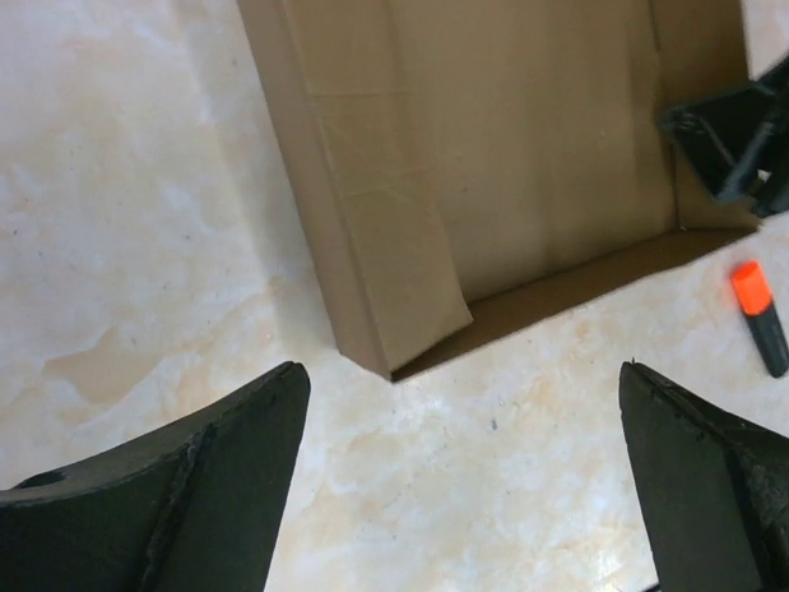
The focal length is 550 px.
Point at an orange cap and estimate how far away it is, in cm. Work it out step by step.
Location: (747, 280)
Edges: (741, 264), (761, 312)
Apparent size = √((761 − 741)² + (312 − 264)²) = 52 px
Real size ≈ 4.1 cm
Distance = focal length × real size ÷ apparent size = 550 × 4.1 ÷ 52 = 43.4 cm
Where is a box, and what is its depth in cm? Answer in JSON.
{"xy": [499, 194], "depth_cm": 31.8}
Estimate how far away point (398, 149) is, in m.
0.255
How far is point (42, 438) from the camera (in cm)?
22.5
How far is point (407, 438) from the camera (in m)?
0.305
